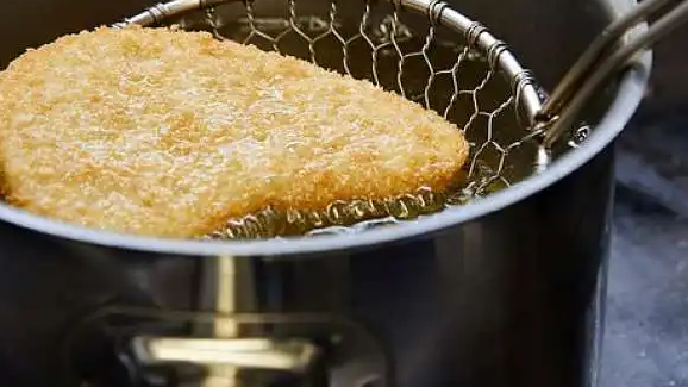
Question: If you measured straight from the breaded cutlet @ <198, 132> to the wire mesh frying basket @ <389, 61> with a ruler, what would you get? Report lengths in centimetres.
Answer: 7.0 cm.

Question: Depth of the wire mesh frying basket from the viewer? Report lengths in centimetres.
Answer: 52.6 cm.

